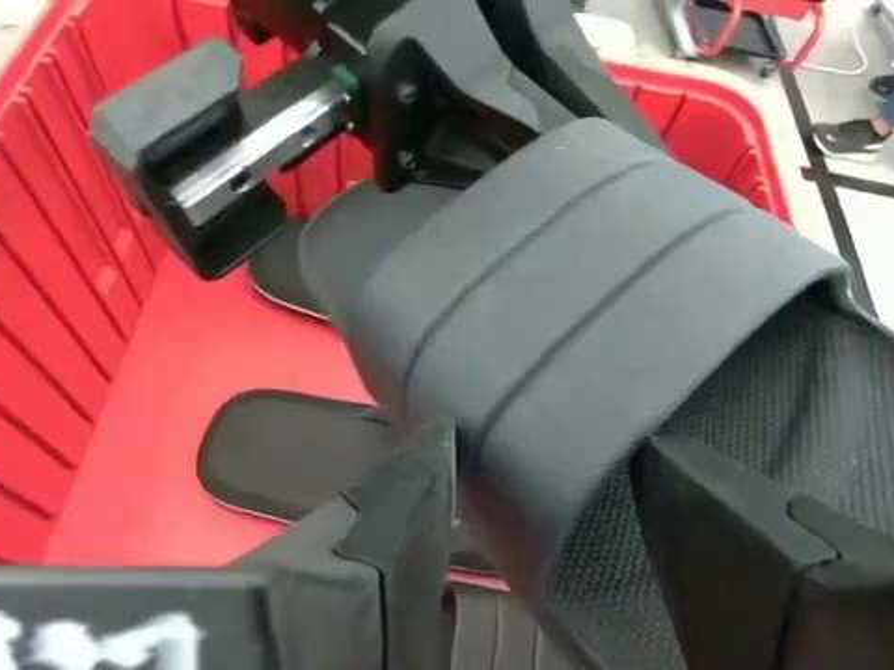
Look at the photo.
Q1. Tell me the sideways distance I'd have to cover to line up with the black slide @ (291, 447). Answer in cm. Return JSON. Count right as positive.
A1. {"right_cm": -14.1}

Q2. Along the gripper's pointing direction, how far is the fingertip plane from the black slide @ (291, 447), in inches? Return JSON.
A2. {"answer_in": 10.2}

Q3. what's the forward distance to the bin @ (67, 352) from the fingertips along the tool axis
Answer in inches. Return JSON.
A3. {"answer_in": 9.1}

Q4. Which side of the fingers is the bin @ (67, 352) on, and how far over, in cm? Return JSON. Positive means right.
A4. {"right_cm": -25.6}

